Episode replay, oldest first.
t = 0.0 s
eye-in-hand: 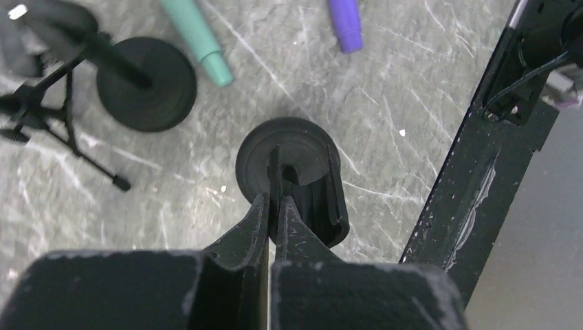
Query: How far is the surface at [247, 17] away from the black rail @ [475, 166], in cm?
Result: Estimated: 36.1cm.
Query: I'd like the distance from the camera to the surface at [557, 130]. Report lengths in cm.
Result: Somewhere near 42.2cm.
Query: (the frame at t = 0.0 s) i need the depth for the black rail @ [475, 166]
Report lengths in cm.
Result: I'd estimate 40.9cm.
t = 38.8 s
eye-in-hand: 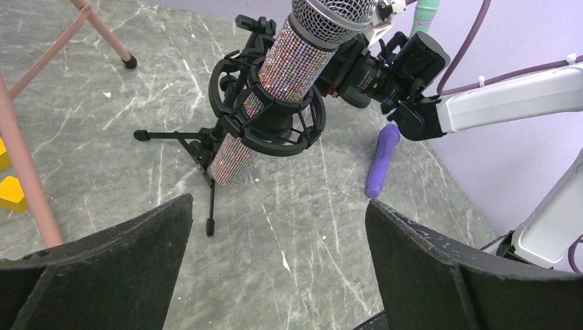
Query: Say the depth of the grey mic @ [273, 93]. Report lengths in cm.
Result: Roughly 21.2cm.
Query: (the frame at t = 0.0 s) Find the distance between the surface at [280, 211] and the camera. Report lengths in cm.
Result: That's 12.1cm.
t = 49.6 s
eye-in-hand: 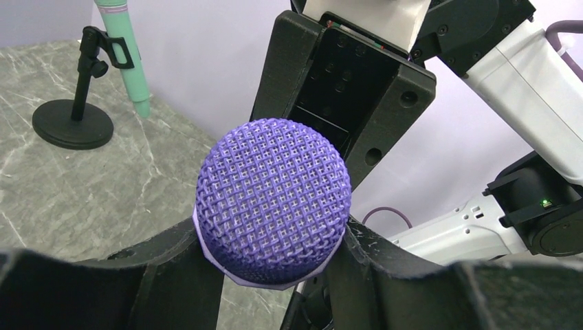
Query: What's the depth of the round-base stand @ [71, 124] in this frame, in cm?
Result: Depth: 49.9cm.
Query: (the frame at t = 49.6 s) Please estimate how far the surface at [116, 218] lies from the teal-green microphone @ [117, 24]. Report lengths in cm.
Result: About 27.9cm, straight-line.
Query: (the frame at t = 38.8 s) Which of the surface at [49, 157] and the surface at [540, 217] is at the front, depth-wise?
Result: It's the surface at [49, 157].
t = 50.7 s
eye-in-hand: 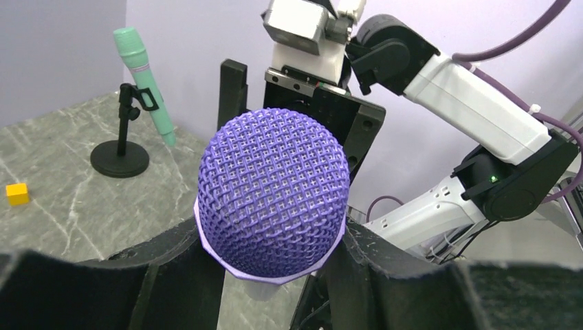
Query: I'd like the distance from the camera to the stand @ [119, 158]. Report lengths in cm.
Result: That's 64.5cm.
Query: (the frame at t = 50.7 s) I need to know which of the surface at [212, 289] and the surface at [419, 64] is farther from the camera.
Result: I'd go with the surface at [419, 64].
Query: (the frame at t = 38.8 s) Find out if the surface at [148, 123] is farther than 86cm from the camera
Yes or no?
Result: No.
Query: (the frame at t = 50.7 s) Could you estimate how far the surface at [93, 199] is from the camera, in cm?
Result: Roughly 56.2cm.
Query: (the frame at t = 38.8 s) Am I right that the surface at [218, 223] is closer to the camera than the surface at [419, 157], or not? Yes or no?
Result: Yes.
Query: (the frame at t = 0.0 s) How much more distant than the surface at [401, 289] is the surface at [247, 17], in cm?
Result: The surface at [247, 17] is 33.0cm farther back.
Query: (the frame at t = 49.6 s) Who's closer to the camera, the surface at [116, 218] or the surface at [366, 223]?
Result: The surface at [116, 218].
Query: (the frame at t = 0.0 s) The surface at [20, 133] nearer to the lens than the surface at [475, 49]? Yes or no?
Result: Yes.
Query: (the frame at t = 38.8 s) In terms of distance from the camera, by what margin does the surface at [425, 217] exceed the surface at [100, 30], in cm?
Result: by 25.5cm
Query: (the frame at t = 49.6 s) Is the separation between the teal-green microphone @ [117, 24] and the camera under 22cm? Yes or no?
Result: No.
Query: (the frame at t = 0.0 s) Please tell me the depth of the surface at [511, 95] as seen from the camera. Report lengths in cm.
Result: 39.9cm from the camera.
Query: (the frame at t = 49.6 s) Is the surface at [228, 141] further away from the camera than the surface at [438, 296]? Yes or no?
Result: Yes.
